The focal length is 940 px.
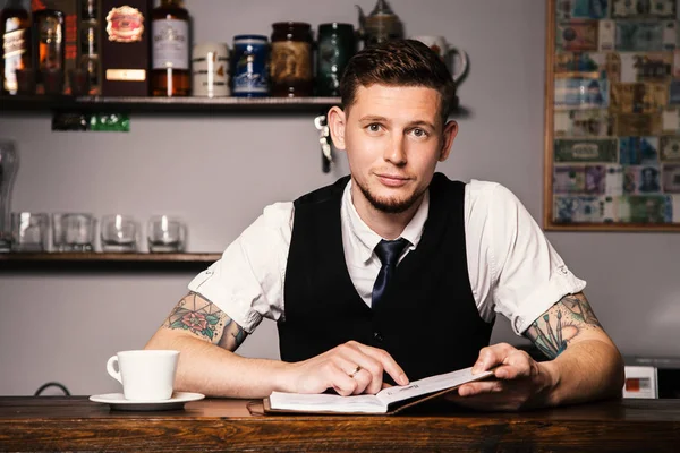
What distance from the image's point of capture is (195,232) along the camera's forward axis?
311cm

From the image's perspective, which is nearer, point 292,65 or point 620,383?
point 620,383

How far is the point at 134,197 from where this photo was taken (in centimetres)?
311

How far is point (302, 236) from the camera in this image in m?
1.94

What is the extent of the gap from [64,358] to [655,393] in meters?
1.88

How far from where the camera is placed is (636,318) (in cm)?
313

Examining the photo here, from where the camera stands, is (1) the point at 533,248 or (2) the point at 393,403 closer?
(2) the point at 393,403

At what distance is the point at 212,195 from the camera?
10.2 ft

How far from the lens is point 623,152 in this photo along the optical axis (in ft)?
10.3

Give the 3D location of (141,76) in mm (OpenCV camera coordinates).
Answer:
(-623, -470, 2936)

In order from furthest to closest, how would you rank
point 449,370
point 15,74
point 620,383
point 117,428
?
point 15,74 > point 449,370 > point 620,383 > point 117,428

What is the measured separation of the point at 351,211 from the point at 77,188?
1.46 m

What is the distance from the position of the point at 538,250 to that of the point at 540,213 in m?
1.29

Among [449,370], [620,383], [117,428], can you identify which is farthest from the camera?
[449,370]

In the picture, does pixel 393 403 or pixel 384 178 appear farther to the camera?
pixel 384 178

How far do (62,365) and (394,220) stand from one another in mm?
1668

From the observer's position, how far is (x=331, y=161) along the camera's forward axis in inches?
122

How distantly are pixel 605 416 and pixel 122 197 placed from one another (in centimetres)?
213

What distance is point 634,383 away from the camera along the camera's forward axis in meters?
2.68

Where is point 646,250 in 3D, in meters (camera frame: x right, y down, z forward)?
(1.03, 0.08, 3.14)

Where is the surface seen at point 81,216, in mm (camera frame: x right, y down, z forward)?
(-822, -31, 2975)

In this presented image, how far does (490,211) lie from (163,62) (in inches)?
55.6

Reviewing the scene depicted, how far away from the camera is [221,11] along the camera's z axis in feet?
10.2
